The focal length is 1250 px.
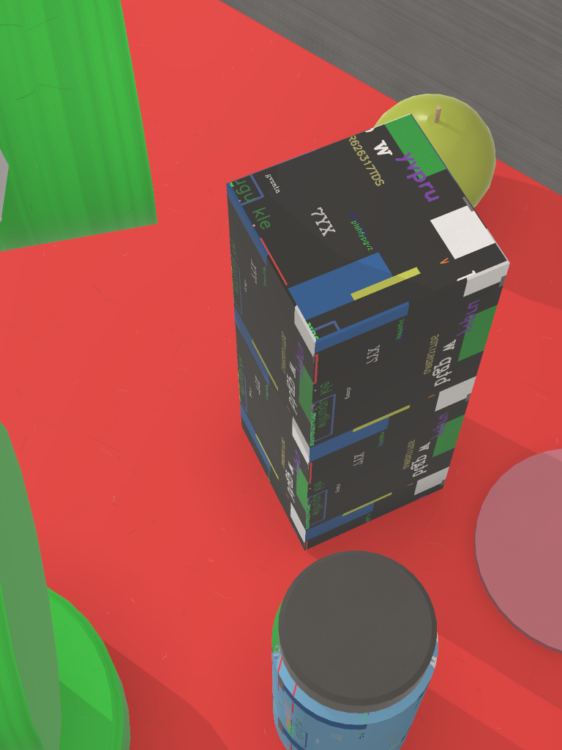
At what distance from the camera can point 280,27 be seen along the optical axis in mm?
1318

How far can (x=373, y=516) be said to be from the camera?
587mm

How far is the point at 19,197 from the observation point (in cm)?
31.9

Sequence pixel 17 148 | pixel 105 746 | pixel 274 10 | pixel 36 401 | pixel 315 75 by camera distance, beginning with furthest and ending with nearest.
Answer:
1. pixel 274 10
2. pixel 315 75
3. pixel 36 401
4. pixel 105 746
5. pixel 17 148

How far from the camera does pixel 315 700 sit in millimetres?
433

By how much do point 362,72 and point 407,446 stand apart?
0.832 m

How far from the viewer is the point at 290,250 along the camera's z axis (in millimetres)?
424

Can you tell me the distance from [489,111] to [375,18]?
0.143 metres

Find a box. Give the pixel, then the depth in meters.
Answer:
[358, 323], 0.411 meters

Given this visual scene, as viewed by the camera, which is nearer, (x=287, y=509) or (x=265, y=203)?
(x=265, y=203)

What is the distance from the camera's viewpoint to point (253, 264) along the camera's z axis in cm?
44.8

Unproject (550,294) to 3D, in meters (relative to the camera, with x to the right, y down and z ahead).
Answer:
(0.140, -0.042, 0.649)

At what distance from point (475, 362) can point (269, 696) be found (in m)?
0.181

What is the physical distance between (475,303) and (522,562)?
18.3 centimetres

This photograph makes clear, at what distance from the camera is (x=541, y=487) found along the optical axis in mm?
594

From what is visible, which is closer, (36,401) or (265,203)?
(265,203)

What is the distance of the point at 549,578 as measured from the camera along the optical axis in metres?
0.573

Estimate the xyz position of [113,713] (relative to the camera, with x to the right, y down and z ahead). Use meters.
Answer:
(-0.069, 0.139, 0.515)
